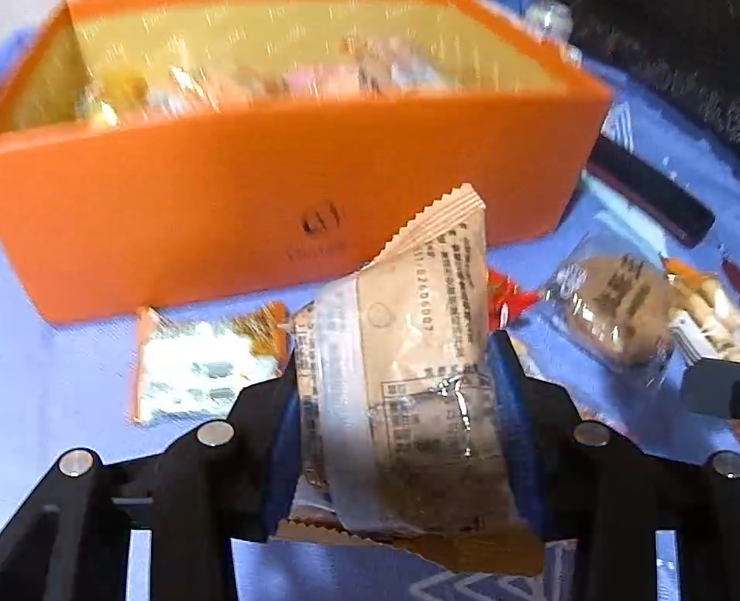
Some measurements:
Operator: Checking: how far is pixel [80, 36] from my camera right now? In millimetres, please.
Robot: about 275 mm
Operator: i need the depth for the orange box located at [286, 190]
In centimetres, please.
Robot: about 20.5 cm
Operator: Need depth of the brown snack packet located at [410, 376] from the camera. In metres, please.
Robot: about 0.097 m
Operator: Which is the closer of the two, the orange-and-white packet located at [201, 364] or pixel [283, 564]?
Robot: pixel [283, 564]
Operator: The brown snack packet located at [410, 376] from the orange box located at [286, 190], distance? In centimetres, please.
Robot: about 13.3 cm
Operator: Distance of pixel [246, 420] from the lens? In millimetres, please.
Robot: about 90 mm
